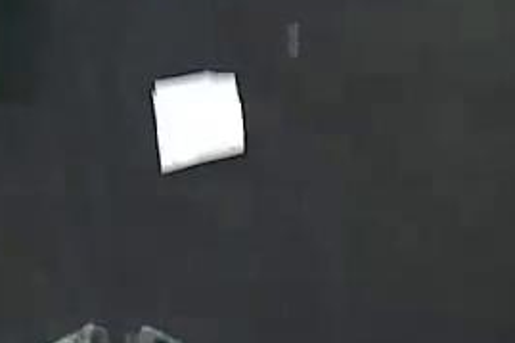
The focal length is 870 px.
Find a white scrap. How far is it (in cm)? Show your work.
Pixel: (198, 123)
Edges: (155, 127), (242, 114)
Apparent size = √((242 - 155)² + (127 - 114)²) = 88 px
Physical size ≈ 2.3 cm
Distance = focal length × physical size / apparent size = 870 × 2.3 / 88 = 22.7 cm
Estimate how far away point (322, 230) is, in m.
0.22
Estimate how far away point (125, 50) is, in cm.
22.3
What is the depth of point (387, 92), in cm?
23.2
